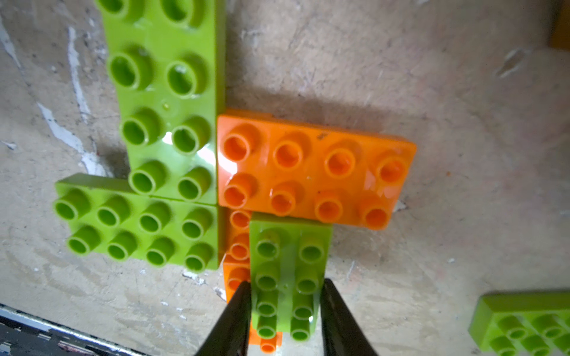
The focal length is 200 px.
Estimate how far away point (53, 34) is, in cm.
7.4
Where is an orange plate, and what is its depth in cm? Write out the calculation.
Pixel: (325, 174)
Edge pixels: (217, 156), (402, 184)
Apparent size = sqrt((402 - 217)^2 + (184 - 156)^2) = 187 px
Physical size: about 6.1 cm
Depth = focal length * physical size / apparent size = 200 * 6.1 / 187 = 6.5 cm
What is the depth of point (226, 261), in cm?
9.3
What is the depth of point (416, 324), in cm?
12.4
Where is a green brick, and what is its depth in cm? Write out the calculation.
Pixel: (123, 224)
Edge pixels: (54, 210), (223, 235)
Apparent size = sqrt((223 - 54)^2 + (235 - 210)^2) = 171 px
Physical size: about 6.5 cm
Depth = focal length * physical size / apparent size = 200 * 6.5 / 171 = 7.6 cm
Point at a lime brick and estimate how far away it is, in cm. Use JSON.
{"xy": [165, 36], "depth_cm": 5.6}
